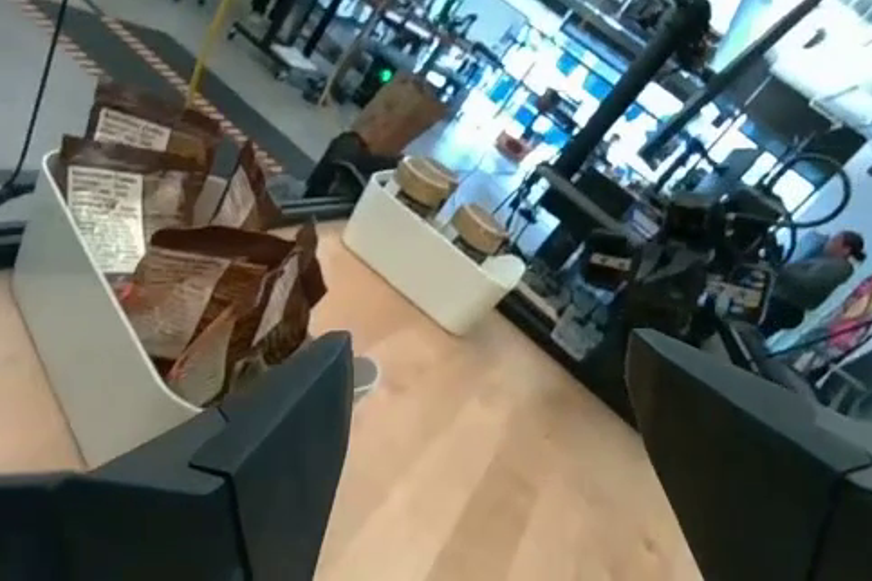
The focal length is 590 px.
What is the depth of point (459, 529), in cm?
39.6
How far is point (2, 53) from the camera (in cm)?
224.1
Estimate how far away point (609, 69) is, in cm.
447.6
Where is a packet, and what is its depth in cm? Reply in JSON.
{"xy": [134, 119], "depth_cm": 34.7}
